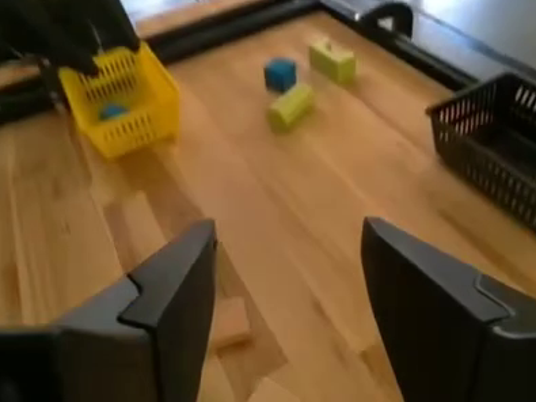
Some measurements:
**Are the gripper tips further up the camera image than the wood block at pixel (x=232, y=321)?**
Yes.

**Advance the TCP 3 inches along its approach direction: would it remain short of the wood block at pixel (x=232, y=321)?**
yes

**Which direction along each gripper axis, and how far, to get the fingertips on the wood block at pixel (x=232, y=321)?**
It's 27 millimetres to the left, 174 millimetres down and 174 millimetres forward in the gripper's frame.

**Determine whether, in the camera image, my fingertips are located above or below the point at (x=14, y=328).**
In the camera image, the fingertips are above the point at (x=14, y=328).

